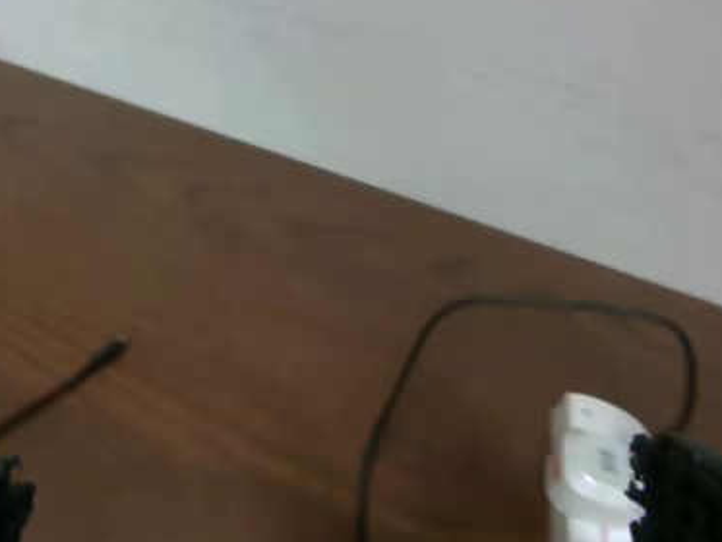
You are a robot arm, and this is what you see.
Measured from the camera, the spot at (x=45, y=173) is 549 mm away.
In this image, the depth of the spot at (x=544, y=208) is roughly 620 mm.
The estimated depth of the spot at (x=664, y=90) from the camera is 531 mm.
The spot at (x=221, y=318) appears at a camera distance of 472 mm.
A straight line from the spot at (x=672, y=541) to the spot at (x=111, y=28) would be 662 mm long.
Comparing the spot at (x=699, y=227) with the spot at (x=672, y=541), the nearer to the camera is the spot at (x=672, y=541).
